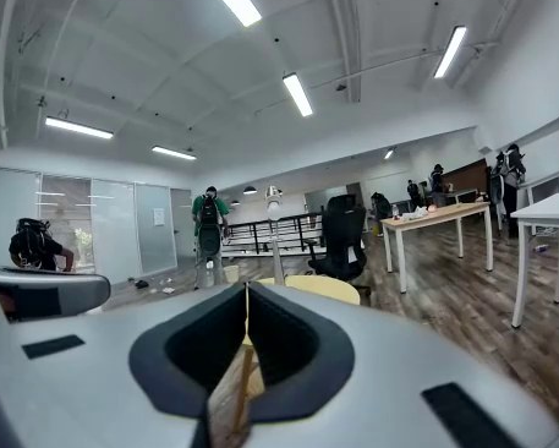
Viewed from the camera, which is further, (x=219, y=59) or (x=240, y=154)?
(x=240, y=154)

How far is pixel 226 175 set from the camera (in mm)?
5232

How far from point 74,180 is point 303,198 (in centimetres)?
654.4

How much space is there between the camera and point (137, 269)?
143.45 inches

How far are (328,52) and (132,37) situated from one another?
3172 mm

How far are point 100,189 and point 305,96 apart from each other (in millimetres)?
4607

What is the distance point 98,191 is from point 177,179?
243.6 cm

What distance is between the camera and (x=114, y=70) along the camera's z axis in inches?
62.81

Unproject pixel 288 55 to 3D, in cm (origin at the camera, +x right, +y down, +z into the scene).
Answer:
(26.8, -281.0, 237.3)

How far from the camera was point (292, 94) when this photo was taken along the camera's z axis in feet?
7.854

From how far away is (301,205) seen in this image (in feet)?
21.505

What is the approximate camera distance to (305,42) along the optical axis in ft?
6.921

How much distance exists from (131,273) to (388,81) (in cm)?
728.3

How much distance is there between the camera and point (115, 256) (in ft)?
10.365

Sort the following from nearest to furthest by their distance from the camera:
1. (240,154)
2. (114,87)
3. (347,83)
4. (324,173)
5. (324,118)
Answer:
(114,87) < (347,83) < (324,118) < (240,154) < (324,173)

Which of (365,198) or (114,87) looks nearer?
(114,87)

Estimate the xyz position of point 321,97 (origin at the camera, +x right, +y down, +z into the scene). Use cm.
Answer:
(104.5, -279.7, 358.5)

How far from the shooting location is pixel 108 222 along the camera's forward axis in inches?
119.80

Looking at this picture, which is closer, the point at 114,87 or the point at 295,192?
the point at 114,87

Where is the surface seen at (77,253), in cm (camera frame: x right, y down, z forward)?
(-387.9, 80.5, 237.2)

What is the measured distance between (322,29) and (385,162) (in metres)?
4.869

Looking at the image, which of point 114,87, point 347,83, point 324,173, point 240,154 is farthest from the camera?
point 324,173

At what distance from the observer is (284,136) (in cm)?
445.3
